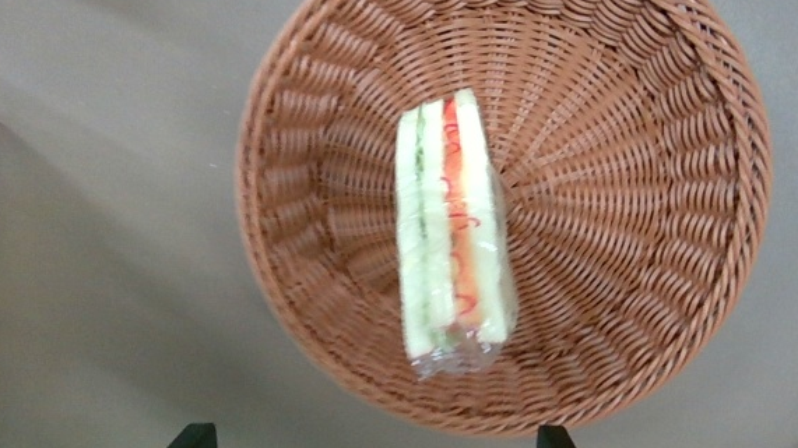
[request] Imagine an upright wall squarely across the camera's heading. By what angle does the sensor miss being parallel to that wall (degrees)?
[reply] 72
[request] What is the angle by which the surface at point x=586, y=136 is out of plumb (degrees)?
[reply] 83
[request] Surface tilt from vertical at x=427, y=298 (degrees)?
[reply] 52
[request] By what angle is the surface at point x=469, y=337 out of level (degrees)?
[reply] 21
